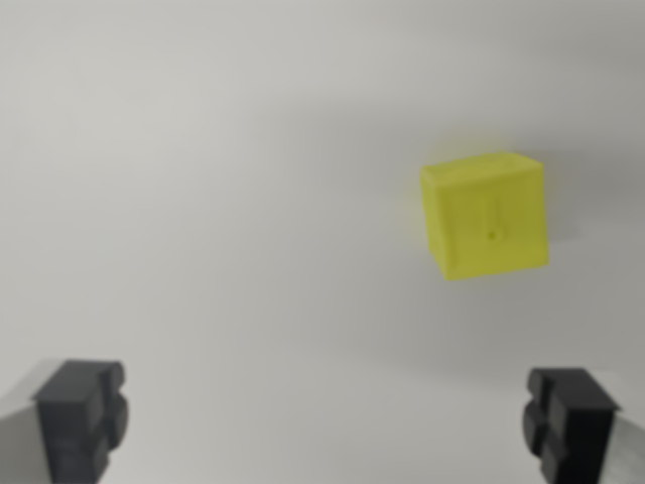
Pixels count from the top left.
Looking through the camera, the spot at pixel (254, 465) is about 14.6 inches away.
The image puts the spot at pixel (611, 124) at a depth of 11.8 inches.
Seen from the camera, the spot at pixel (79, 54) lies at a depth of 11.5 inches.
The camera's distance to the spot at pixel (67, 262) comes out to 12.9 inches.
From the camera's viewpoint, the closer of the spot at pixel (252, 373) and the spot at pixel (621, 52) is the spot at pixel (621, 52).
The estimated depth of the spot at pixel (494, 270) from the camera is 10.8 inches.
